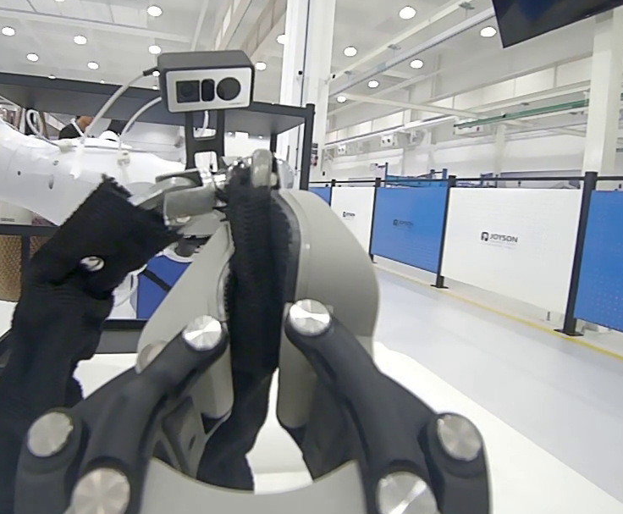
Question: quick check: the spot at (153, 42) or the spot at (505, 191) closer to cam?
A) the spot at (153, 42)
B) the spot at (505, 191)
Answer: B

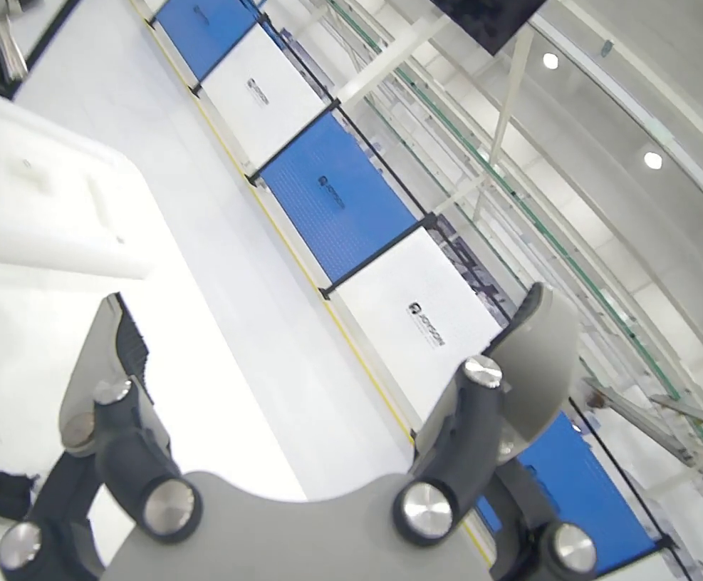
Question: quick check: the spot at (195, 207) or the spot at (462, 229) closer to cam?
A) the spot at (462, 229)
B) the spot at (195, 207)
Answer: B

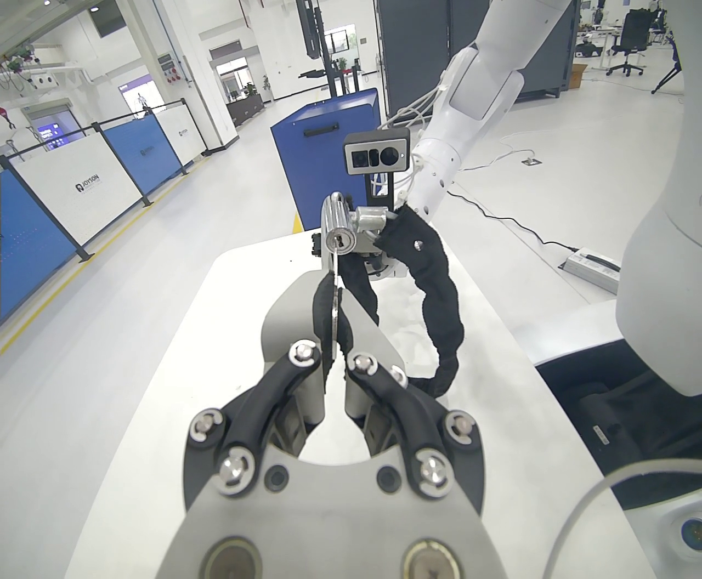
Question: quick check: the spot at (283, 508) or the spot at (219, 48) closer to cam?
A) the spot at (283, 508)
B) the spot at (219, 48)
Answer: A

